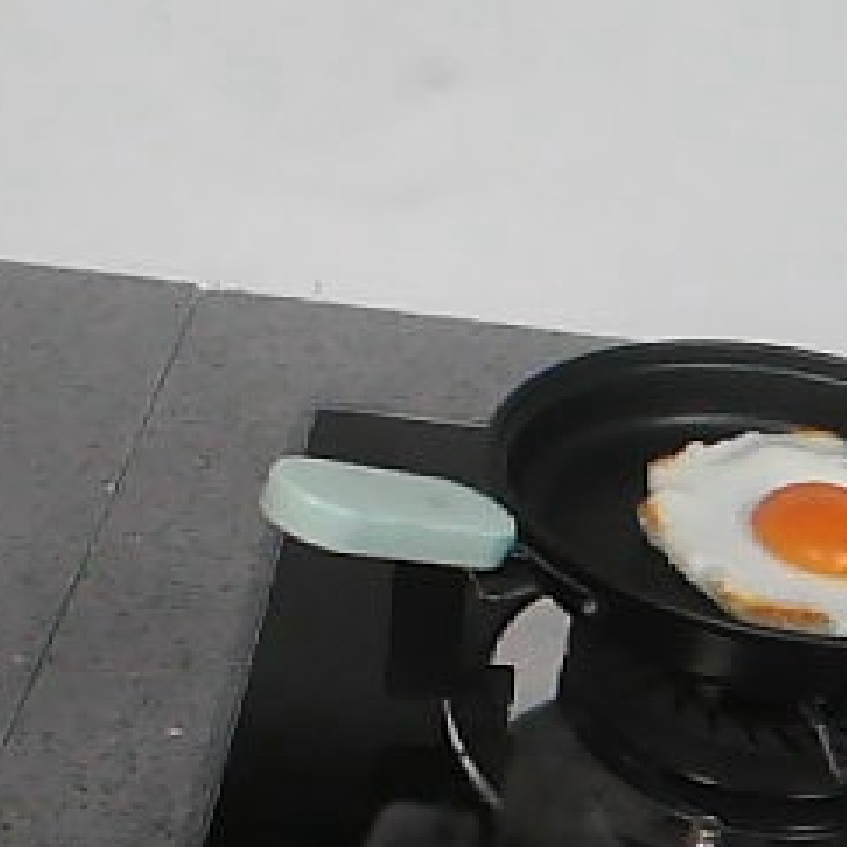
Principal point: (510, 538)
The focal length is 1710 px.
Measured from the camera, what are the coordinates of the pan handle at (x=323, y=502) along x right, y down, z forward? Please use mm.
[-41, -8, 375]
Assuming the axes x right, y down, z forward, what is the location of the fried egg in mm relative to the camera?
[80, -2, 465]
